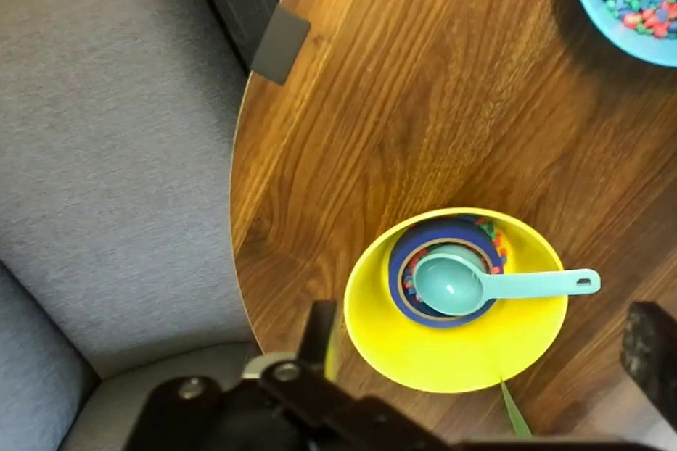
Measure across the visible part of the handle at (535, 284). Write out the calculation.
Real size: about 8.6 cm
Edge pixels: (483, 288), (600, 280)
Apparent size = sqrt((600 - 483)^2 + (288 - 280)^2) = 117 px
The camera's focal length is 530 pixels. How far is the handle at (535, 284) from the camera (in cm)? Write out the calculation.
Distance from the camera = focal length * real size / apparent size = 530 * 8.6 / 117 = 39.0 cm
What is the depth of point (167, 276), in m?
1.244
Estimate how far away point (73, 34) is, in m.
0.983
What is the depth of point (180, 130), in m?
1.074
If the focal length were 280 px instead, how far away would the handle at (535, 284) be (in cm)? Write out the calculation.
Distance from the camera = focal length * real size / apparent size = 280 * 8.6 / 117 = 20.6 cm
